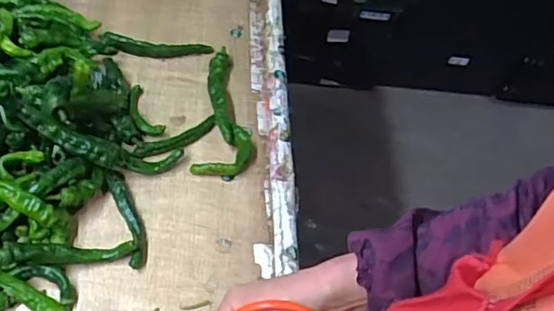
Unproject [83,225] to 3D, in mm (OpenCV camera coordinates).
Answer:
(-218, 79, 597)

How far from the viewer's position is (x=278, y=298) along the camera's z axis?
45.0 cm

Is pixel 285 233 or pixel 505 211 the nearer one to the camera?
pixel 505 211

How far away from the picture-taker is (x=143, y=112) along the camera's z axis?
705mm

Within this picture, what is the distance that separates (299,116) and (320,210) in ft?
1.163

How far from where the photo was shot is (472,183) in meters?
1.952

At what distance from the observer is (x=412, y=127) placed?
6.246ft

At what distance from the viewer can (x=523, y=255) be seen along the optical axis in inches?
11.94

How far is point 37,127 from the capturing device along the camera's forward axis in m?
0.578

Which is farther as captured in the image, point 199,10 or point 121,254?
point 199,10

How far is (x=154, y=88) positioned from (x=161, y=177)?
0.140 meters

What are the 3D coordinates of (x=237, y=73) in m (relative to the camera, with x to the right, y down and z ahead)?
(-0.057, -0.110, 0.759)

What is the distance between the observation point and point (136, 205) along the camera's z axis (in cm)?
62.3

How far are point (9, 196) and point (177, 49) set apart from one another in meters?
0.318

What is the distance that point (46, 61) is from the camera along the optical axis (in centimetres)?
62.8

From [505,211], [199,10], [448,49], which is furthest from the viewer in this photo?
[448,49]

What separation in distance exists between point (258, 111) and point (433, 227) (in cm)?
31.3

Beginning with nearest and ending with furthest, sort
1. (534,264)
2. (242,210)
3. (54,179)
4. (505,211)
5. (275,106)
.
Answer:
(534,264), (505,211), (54,179), (242,210), (275,106)

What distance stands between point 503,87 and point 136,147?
5.193ft

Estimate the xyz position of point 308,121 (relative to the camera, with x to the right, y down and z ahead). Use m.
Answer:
(0.094, -0.106, 1.827)

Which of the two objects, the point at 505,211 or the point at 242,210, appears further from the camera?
the point at 242,210

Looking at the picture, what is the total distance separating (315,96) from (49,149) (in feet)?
4.284

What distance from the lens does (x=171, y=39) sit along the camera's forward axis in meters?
0.758
